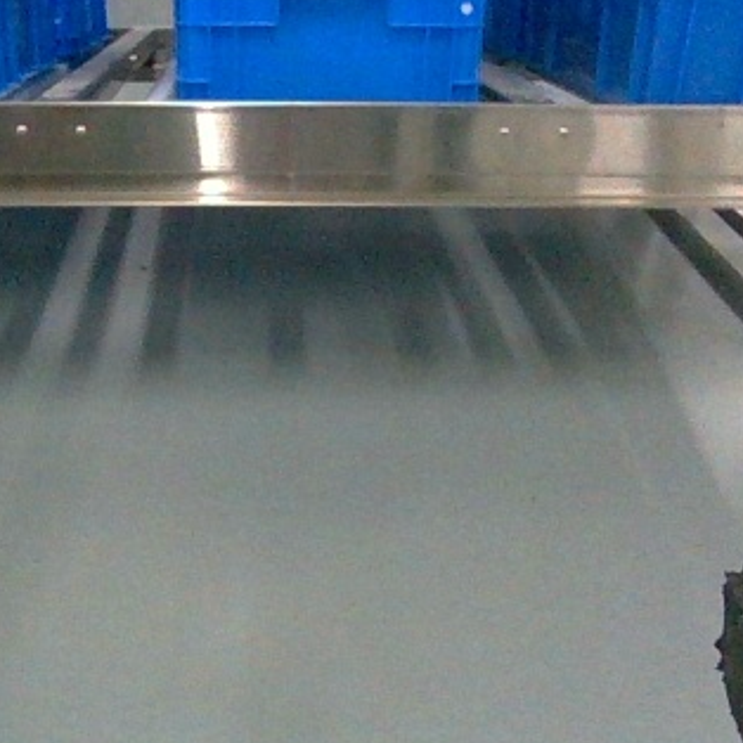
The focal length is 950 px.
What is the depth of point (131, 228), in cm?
155.3
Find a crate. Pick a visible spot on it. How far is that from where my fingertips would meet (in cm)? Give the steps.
Where the fingertips would meet: at (326, 594), depth ≈ 10.1 cm
Crate: at (282, 20), depth ≈ 92.6 cm
Forward = object depth - fingertip depth = 92.6 - 10.1 = 82.5 cm
Right of the fingertips ≈ 3.0 cm
Down from the fingertips ≈ -37.5 cm
Distance = √(forward² + right² + down²) = √(82.5² + 3.0² + (-37.5)²) = 90.7 cm
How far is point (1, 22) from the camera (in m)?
1.06
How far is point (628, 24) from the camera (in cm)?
94.7
